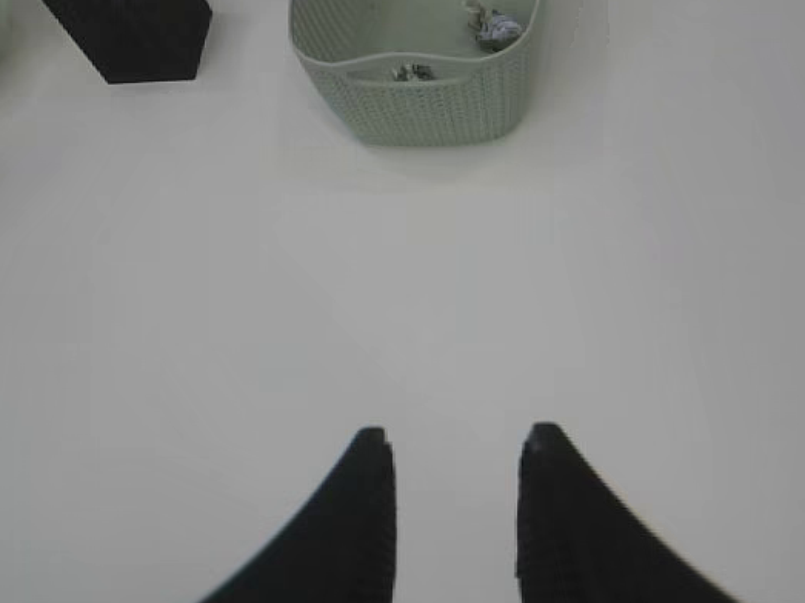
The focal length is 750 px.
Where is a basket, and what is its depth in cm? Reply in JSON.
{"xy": [374, 11], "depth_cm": 56.8}
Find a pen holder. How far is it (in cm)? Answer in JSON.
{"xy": [133, 6], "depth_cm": 50.8}
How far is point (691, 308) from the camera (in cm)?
43.2
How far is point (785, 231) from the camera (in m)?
0.445
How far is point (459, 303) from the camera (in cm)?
45.3
